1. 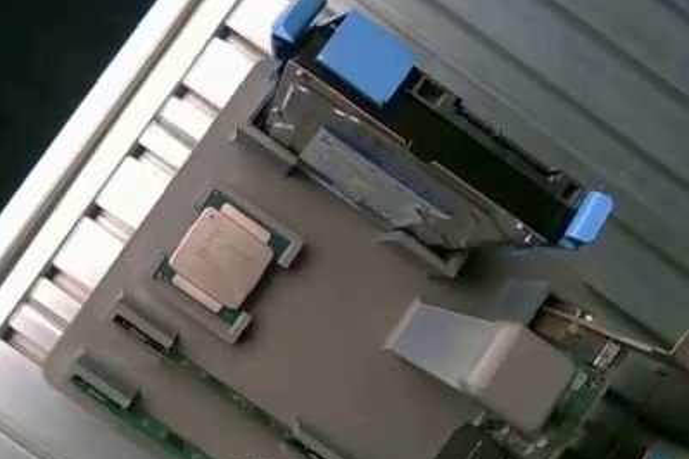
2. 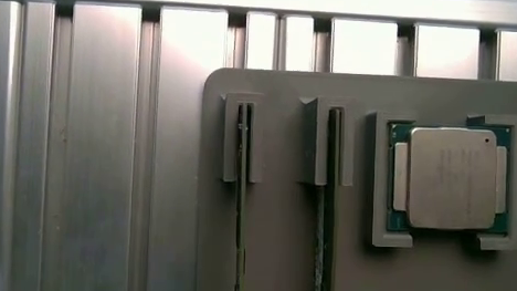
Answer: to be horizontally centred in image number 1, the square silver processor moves right.
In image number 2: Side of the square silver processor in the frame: right.
